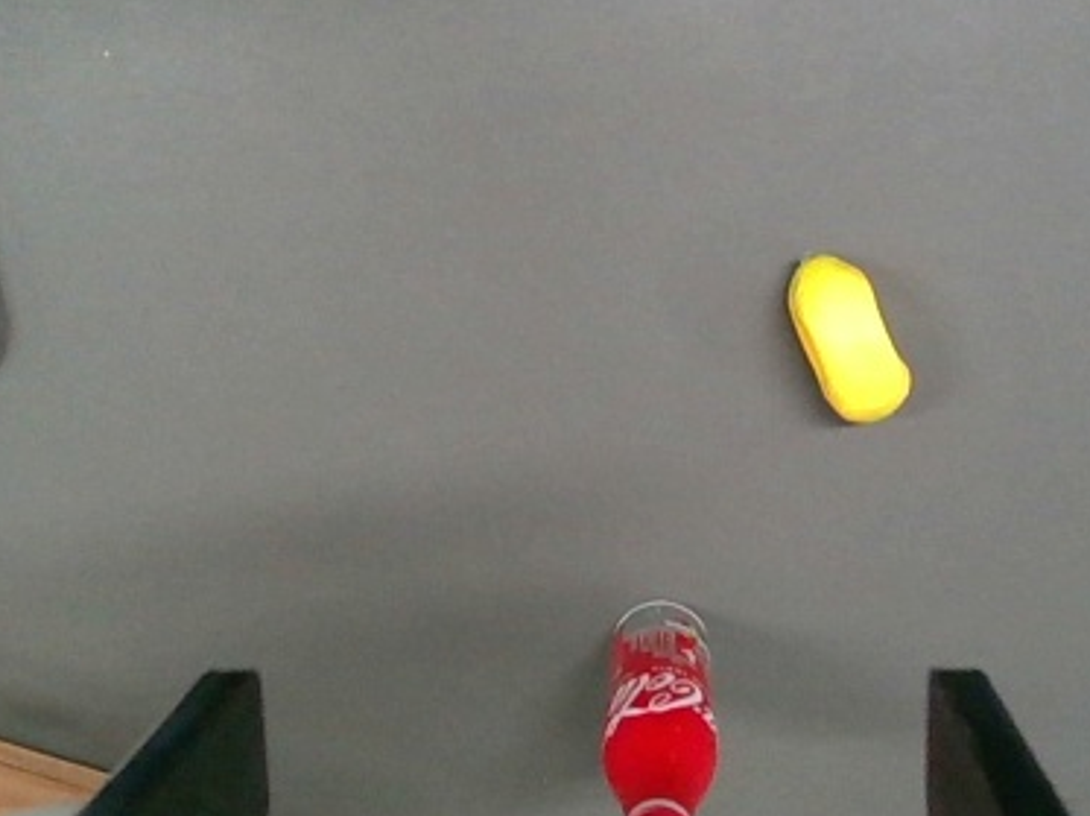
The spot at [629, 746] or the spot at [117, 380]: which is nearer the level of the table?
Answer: The spot at [117, 380].
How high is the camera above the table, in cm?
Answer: 57.5 cm.
